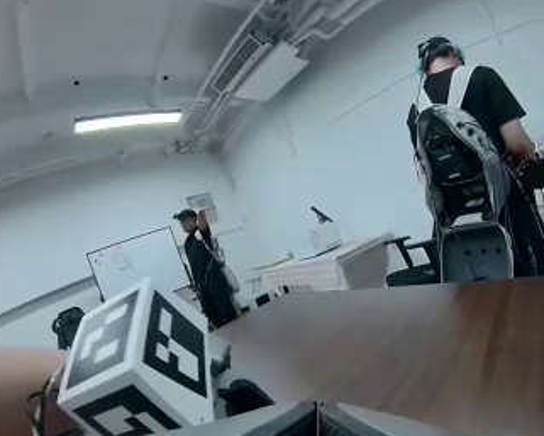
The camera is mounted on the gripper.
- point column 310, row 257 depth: 2.30 meters
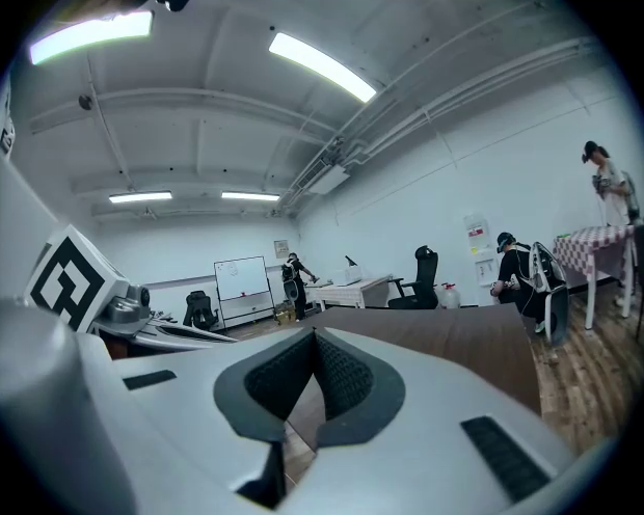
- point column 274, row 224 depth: 4.56 meters
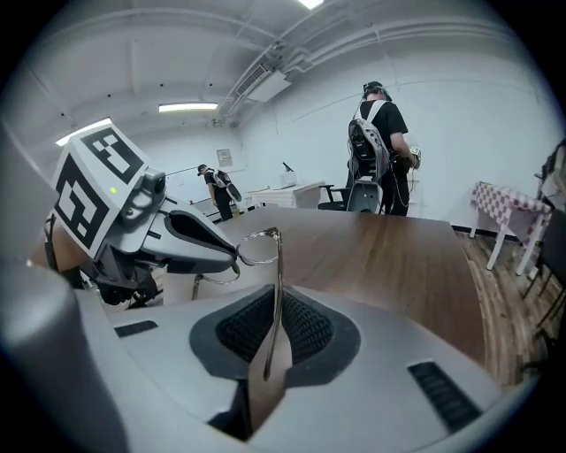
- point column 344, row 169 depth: 2.12 meters
